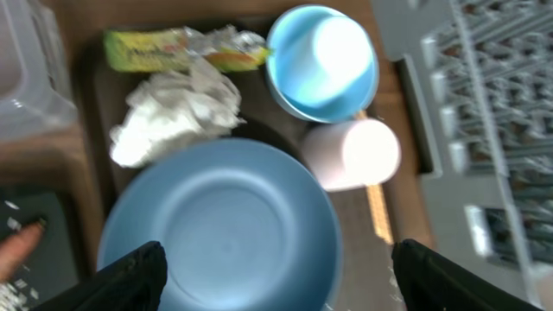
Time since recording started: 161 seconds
Q1. Looking at this photo, what's the depth of the large blue bowl at 221,233, in centimetres? A rough figure will do.
A1. About 28 cm

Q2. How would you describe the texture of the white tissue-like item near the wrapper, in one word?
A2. Crumpled

Q3. Estimate depth: the point at 236,85. Report lengths in centimetres. A rough figure will do.
A3. About 30 cm

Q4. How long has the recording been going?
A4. 161 seconds

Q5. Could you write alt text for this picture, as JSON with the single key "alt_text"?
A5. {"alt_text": "Overhead view of blue dishes, white cup-like items, a crumpled tissue and a wrapper beside a grey rack"}

Q6. Along the viewing direction, how far away is the point at 441,207, in centimetres? A rough figure will do.
A6. About 34 cm

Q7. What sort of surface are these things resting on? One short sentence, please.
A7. They are resting on a brown surface, with a darker tray-like area under some of them.

Q8. checking depth order, the point at 149,204 or the point at 413,268 nearer the camera?
A8. The point at 413,268

